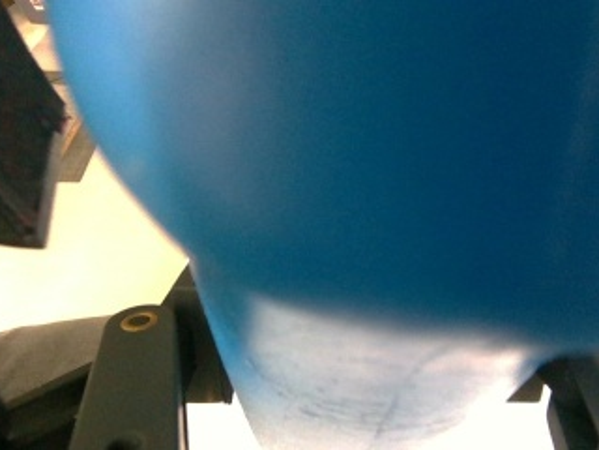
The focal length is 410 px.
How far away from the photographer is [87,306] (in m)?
1.067

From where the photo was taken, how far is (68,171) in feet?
4.658

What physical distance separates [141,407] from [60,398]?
0.073 feet

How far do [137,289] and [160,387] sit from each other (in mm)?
1124

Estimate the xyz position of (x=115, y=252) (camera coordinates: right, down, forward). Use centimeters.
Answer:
(-53.1, 7.8, 118.3)

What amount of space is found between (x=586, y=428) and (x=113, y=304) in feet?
3.773

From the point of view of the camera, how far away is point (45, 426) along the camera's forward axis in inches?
2.61

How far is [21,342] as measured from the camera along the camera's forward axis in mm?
436

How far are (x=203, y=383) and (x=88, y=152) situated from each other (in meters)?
1.600

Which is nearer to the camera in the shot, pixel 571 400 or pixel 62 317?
pixel 571 400

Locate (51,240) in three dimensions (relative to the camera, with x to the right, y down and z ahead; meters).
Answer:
(-0.732, 0.047, 1.212)

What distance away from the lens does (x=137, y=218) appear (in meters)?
1.265

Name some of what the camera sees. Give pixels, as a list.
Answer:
- blue wall [399,141]

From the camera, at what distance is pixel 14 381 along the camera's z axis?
40.7 cm

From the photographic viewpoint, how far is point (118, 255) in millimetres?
1172

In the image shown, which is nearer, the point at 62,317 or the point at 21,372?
the point at 21,372

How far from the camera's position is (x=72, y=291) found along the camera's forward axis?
109.8 cm
